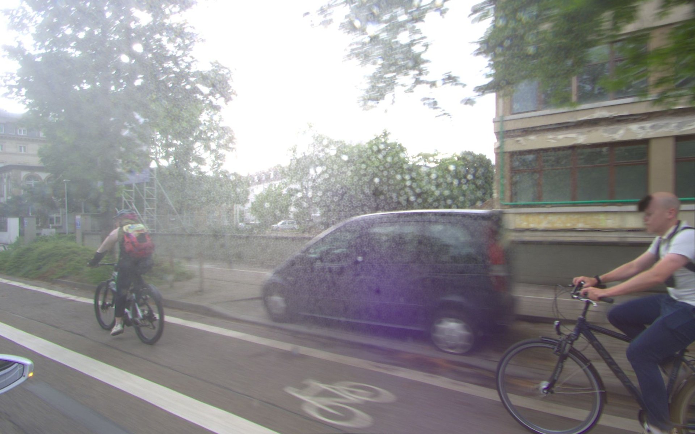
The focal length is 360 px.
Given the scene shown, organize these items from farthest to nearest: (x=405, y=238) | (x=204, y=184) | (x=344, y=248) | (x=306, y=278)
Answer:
(x=204, y=184) > (x=344, y=248) > (x=405, y=238) > (x=306, y=278)

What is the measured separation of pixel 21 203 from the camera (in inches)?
1450

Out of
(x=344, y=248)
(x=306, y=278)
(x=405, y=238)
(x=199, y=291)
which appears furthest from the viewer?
(x=199, y=291)

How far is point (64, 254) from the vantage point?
11.4 metres

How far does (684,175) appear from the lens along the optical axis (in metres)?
18.5

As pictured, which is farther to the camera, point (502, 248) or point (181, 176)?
point (181, 176)

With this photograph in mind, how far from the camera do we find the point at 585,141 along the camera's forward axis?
49.8 feet

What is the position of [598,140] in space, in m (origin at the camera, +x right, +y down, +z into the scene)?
(10.53, -3.38, 14.95)

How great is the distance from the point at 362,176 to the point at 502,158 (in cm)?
2146

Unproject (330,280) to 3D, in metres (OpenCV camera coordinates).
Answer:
(-0.26, 0.82, 5.30)

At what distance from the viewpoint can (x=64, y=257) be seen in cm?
1119

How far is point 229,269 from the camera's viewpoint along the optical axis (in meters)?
11.3

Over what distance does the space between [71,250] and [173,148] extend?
22.7 metres

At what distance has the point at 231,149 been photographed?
37.2 meters

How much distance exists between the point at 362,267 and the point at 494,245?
5.81 ft

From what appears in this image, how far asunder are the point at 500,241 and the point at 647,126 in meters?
14.5

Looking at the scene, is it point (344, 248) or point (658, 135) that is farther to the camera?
point (658, 135)

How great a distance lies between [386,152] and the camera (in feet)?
130

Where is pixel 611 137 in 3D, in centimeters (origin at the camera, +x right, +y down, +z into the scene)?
(1093, -345, 1473)

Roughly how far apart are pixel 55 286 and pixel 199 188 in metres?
26.0

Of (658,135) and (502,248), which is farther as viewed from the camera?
(658,135)

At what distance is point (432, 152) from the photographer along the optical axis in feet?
215

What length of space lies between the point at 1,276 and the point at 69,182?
26574 mm
